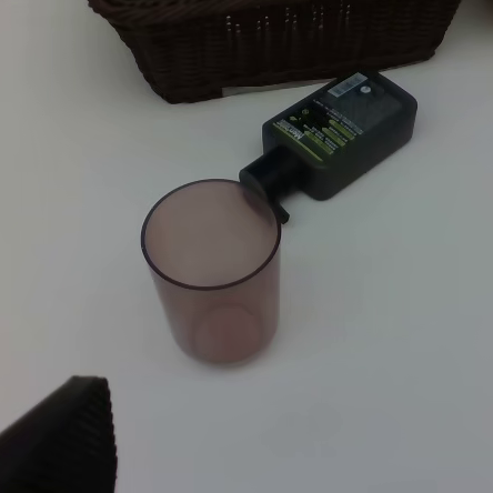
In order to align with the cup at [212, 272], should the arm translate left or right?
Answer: left
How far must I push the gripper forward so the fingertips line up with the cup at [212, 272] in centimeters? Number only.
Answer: 24.9
